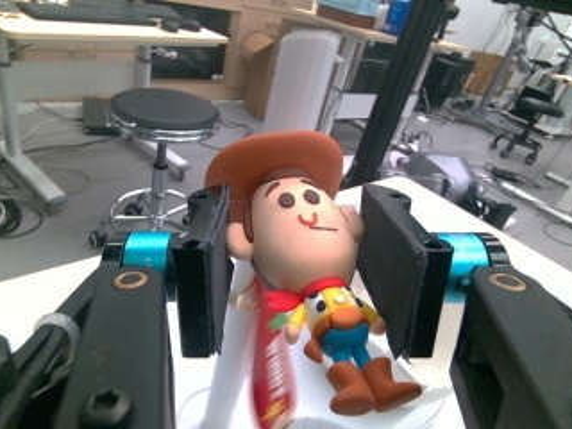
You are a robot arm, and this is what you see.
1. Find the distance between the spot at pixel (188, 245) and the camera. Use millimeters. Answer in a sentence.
From where the picture was taken, the spot at pixel (188, 245) is about 82 mm away.
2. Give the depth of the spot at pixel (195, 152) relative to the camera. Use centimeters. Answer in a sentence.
The spot at pixel (195, 152) sits 196.8 cm from the camera.
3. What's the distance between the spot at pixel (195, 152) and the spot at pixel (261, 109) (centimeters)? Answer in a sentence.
The direct distance between the spot at pixel (195, 152) and the spot at pixel (261, 109) works out to 74.3 cm.
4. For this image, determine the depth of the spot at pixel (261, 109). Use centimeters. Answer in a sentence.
The range from the camera to the spot at pixel (261, 109) is 253.7 cm.
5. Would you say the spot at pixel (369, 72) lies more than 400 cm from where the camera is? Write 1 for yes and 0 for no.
0
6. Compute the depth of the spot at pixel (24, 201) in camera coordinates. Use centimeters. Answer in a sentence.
The camera sees the spot at pixel (24, 201) at a depth of 135.9 cm.
